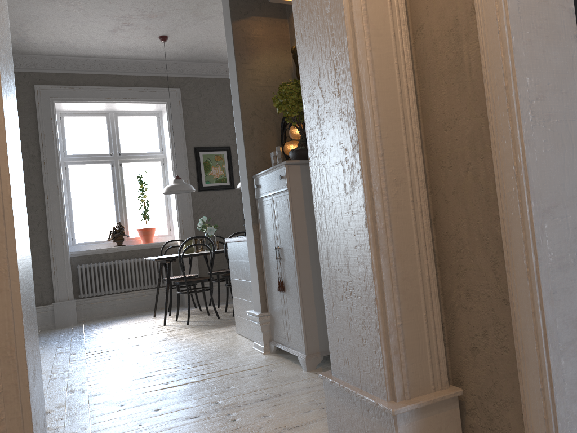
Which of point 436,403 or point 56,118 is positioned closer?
point 436,403

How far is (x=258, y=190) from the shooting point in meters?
3.58

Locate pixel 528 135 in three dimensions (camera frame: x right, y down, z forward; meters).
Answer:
(0.55, -0.20, 1.26)

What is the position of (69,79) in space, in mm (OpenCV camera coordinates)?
(-3041, -1724, 6298)

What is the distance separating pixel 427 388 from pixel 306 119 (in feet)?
3.33

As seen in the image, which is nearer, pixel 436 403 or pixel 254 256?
pixel 436 403

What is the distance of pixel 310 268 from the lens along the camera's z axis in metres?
3.10

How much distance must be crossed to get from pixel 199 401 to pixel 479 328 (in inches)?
69.3

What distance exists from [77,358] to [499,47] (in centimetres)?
407

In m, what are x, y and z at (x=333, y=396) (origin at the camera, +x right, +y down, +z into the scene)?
(0.09, 0.65, 1.81)

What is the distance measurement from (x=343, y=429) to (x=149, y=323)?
4.28 m

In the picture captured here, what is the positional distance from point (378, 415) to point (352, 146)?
0.84 metres

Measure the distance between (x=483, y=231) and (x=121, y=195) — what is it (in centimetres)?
620

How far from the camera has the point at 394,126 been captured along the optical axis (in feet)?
5.12

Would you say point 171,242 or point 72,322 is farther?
point 171,242

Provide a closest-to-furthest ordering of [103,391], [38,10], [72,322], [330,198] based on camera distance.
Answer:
[330,198] < [103,391] < [38,10] < [72,322]

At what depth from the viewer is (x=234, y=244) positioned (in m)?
4.30

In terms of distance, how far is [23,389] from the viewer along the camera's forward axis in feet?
3.67

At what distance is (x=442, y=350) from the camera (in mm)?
1571

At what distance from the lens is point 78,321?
6330 mm

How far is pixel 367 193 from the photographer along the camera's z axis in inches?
60.3

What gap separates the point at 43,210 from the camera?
6076 millimetres

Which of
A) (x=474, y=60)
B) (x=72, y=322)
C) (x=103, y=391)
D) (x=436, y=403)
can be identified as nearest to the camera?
(x=474, y=60)
